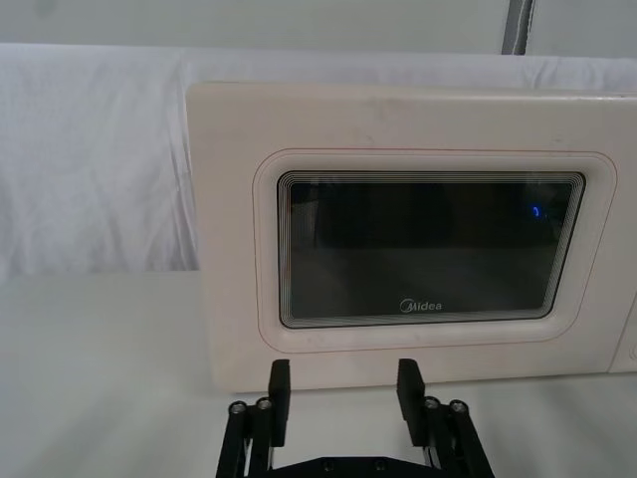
Which of the spot at pixel <500, 306> and the spot at pixel <245, 271> is the camera farther from? Return JSON.

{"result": "spot at pixel <500, 306>"}

Hey, which is nearer the camera, the spot at pixel <327, 314> or the spot at pixel <96, 163>? Return JSON.

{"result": "spot at pixel <327, 314>"}

What distance is the spot at pixel <446, 288> from the camera at? Measure in centimetres. Return JSON.

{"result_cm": 31.1}

How distant is the spot at pixel <327, 314> from the spot at pixel <612, 268>? Measure in centimetres. Return JSON.

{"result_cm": 22.9}

Any idea how far the spot at pixel <367, 328> is from the spot at pixel <245, 271>? Measure in centimetres. Return JSON.

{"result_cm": 10.9}

How far is the spot at pixel <500, 306> located from the spot at pixel <96, 163>? Measure in centimetres. Return JSON.

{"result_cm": 55.8}

